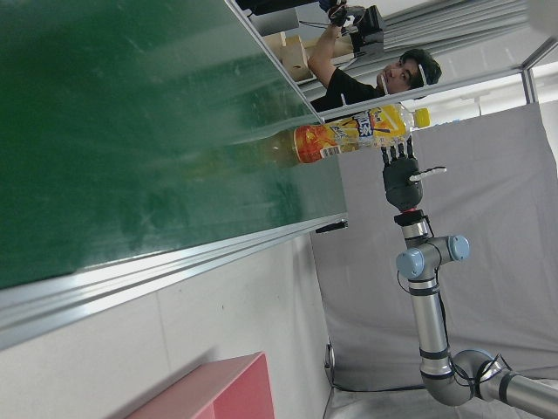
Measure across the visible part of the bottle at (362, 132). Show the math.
Physical size ≈ 5.9 cm
Edge pixels: (358, 113), (365, 146)
Size in pixels = √((365 - 358)² + (146 - 113)²) = 34 px
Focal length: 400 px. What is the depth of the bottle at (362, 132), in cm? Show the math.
Distance from the camera = focal length × physical size / size in pixels = 400 × 5.9 / 34 = 69.4 cm
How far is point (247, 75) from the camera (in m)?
0.45
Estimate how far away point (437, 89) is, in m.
1.47
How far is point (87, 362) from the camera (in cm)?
42.1
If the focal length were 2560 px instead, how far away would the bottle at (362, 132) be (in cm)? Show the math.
Distance from the camera = focal length × physical size / size in pixels = 2560 × 5.9 / 34 = 444.2 cm
